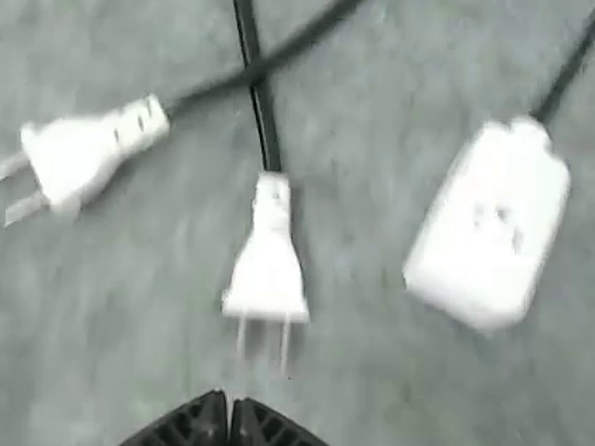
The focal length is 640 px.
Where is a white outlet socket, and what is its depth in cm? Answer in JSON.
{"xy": [489, 243], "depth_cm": 17.0}
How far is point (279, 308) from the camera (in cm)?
16.6
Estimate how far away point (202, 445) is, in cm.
11.3
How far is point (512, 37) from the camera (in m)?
0.199
